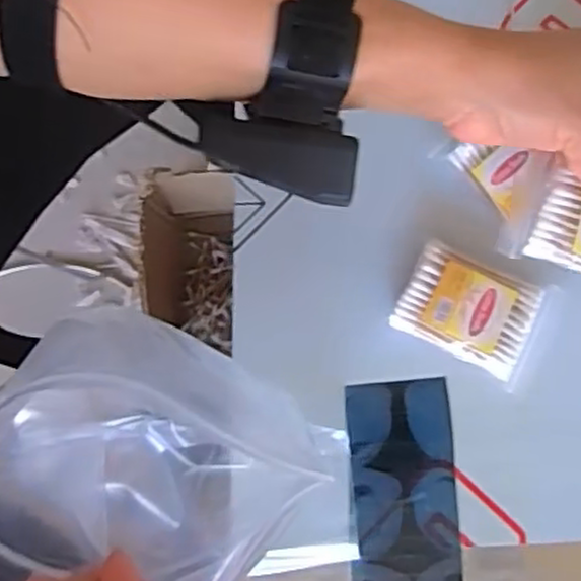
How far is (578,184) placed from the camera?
35.0 cm

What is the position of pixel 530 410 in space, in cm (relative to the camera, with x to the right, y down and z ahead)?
(14.0, 6.9, 41.3)

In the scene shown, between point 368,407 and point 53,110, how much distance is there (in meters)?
0.292

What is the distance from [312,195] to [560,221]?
130 mm

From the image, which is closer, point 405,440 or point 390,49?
point 390,49

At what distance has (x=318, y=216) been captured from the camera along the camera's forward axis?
44.7 centimetres

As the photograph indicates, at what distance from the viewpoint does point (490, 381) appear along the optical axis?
41.5cm

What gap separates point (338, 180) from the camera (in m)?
0.317

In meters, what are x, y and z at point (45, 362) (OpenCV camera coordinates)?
(-0.122, 0.034, 0.395)

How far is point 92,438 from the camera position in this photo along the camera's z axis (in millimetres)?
388

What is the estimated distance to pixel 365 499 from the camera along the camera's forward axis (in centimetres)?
41.3

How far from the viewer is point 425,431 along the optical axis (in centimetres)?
41.6

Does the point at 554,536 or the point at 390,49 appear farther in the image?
the point at 554,536

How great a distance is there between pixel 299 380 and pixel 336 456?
4.7cm

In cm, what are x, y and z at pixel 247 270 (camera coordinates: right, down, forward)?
(-2.4, -1.4, 44.6)

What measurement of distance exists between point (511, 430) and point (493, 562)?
69 mm

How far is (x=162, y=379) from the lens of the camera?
1.347 feet

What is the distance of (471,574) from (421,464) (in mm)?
61

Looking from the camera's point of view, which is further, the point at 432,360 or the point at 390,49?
the point at 432,360

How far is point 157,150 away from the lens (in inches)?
37.60

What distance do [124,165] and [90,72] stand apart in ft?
2.196
